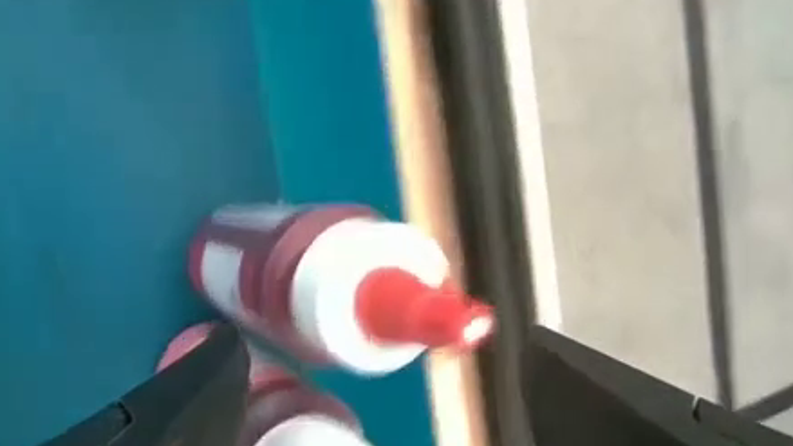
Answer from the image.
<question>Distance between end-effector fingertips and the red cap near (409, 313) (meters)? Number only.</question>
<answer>0.010</answer>
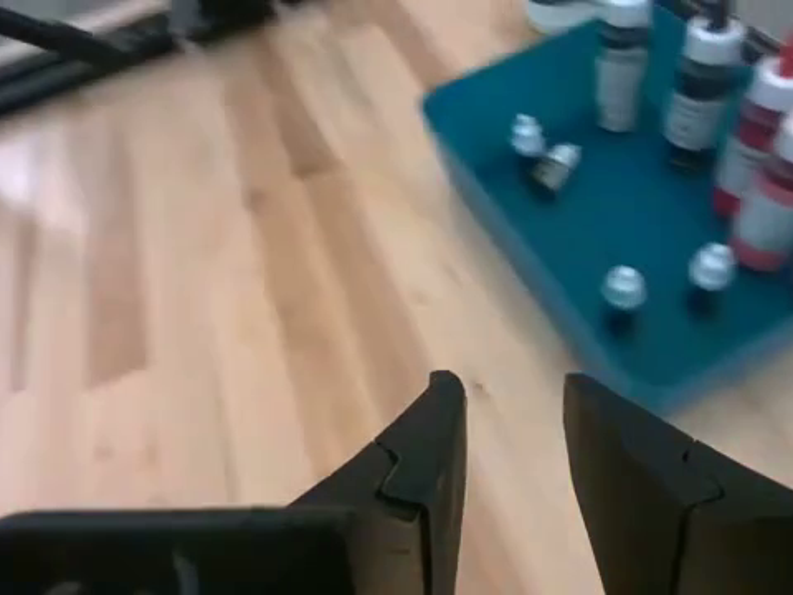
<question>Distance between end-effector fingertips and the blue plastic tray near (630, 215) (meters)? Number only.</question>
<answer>0.286</answer>
